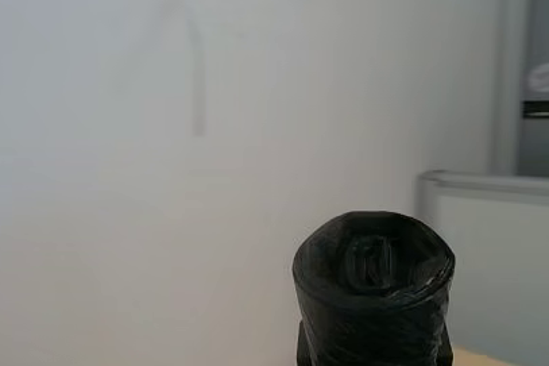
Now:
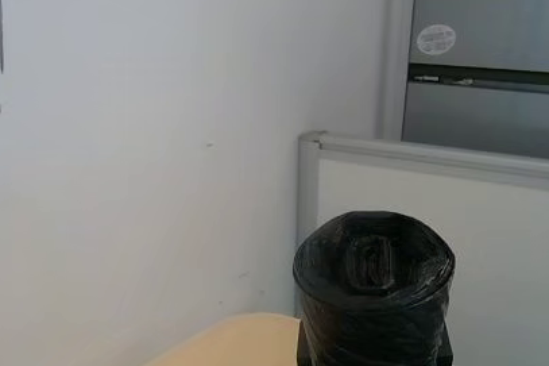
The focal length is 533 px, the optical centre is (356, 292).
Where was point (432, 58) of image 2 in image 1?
[545, 95]
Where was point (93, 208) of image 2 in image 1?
[253, 244]
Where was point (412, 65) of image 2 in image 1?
[525, 103]
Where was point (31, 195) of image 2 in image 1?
[210, 234]
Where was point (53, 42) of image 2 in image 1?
[230, 115]
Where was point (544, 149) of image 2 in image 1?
out of view
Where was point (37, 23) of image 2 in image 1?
[220, 102]
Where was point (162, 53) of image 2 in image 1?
[308, 114]
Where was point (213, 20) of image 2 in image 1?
[348, 83]
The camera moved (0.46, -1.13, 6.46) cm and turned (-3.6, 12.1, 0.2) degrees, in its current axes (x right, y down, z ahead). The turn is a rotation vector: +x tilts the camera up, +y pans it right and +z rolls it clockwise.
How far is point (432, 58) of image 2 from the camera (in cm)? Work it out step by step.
Same point in image 1: (545, 95)
Lens distortion: small
With the camera's turn undone = (545, 95) rotated by (3.6, -12.1, -0.2) degrees = (428, 67)
Shift in y = 67 - 58 = 9 px, too small to triangulate
Estimated depth ≈ 97.6 cm
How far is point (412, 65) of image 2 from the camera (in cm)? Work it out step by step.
Same point in image 1: (525, 103)
Lens distortion: small
With the camera's turn undone = (525, 103) rotated by (3.6, -12.1, -0.2) degrees = (409, 73)
Shift in y = 73 - 65 = 8 px, too small to triangulate
Estimated depth ≈ 99.6 cm
